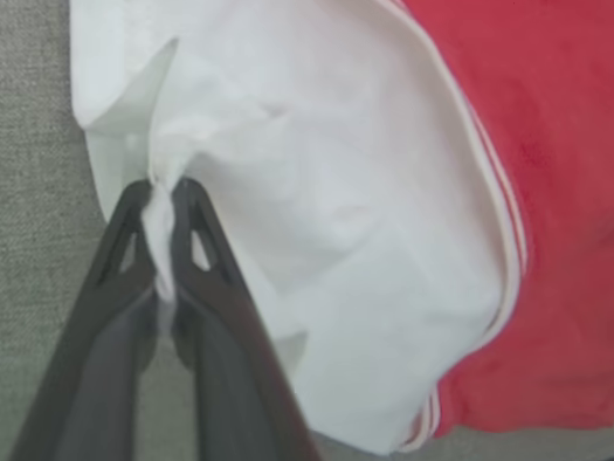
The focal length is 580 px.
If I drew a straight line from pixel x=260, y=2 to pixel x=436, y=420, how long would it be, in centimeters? 12.3 centimeters
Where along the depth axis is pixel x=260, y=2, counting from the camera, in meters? 0.144 meters
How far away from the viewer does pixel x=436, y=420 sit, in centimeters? 17.8 centimeters
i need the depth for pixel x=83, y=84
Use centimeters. 11.9 centimeters
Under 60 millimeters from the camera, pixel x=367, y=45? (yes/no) no
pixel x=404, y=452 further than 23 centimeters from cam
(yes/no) no
